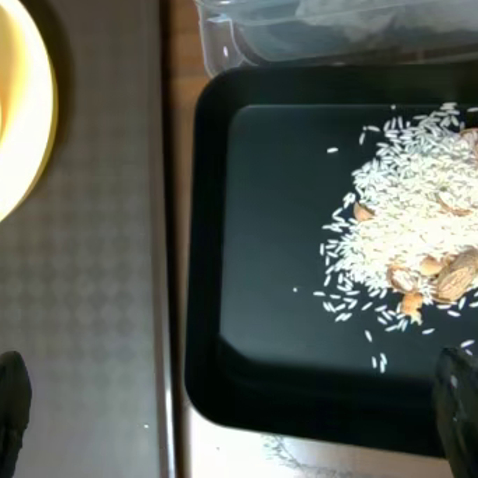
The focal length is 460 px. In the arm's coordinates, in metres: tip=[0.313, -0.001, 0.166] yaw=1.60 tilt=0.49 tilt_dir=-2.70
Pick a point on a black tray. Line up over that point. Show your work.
Black tray: pixel (284, 379)
Where the gripper would land: (285, 288)
Error right in the picture ≈ -0.001 m
Error up in the picture ≈ -0.054 m
Picture right, in the arm's axes = (cos(yaw), sin(yaw)) = (cos(1.60), sin(1.60)) = (-0.029, 1.000)
Picture up, in the arm's axes = (-sin(yaw), cos(yaw)) = (-1.000, -0.029)
Move = error right × picture right + error up × picture up = -0.001 × (-0.029, 1.000) + (-0.054) × (-1.000, -0.029) = (0.054, 0.001) m
Target = tip + move = (0.313, -0.001) + (0.054, 0.001) = (0.367, 0.000) m
Distance to move = √(0.054² + 0.001²) = 0.054 m
Already lined up (within 0.02 m)? 0.054 ≥ 0.02, so no
